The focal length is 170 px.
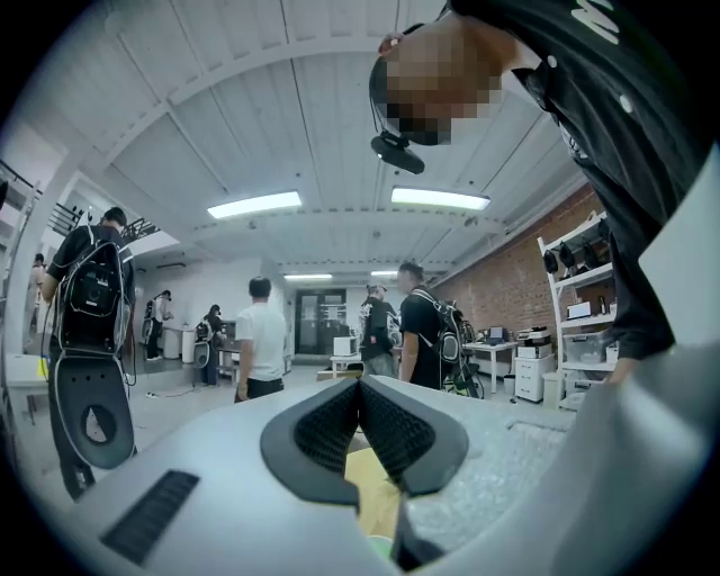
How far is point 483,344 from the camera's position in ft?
8.653

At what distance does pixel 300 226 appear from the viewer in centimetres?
258.1

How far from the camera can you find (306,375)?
13.259ft

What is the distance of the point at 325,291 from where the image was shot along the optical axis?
5.376m

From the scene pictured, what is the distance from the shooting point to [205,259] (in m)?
3.482

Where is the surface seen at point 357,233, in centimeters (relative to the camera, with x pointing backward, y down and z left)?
(-313.7, -107.7, 2.6)

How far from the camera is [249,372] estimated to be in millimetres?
975

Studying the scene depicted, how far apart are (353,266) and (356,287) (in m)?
1.191

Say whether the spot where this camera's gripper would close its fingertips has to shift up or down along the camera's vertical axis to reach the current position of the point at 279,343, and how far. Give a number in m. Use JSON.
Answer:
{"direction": "down", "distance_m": 0.361}

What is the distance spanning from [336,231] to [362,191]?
3.508ft

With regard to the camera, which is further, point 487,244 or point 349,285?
point 349,285

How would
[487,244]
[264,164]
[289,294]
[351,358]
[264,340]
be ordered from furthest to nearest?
[289,294] > [487,244] > [351,358] > [264,164] > [264,340]

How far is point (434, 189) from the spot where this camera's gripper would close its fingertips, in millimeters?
2053

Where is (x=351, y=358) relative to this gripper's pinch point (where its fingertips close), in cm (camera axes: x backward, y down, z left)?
(-223.2, 93.0, 10.8)

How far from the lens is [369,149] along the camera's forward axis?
58.13 inches

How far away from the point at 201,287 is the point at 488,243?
259.60 inches

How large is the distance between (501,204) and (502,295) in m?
1.716

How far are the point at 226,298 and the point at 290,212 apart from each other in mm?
2605

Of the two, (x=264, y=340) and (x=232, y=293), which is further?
(x=232, y=293)

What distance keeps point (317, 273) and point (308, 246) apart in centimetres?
75.9

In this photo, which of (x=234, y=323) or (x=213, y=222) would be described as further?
(x=234, y=323)

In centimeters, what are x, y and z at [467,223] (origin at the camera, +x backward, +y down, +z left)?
(-208.8, -94.9, -154.6)

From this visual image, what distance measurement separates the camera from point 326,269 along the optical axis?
176.51 inches

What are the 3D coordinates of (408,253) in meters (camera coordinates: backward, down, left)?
(-3.950, -0.874, -1.212)

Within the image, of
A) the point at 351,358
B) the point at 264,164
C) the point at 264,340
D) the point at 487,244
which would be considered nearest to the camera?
the point at 264,340

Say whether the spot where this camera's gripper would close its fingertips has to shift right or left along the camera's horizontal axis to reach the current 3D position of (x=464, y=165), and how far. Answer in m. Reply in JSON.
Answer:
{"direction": "right", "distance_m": 1.244}

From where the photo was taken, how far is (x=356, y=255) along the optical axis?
13.484 feet
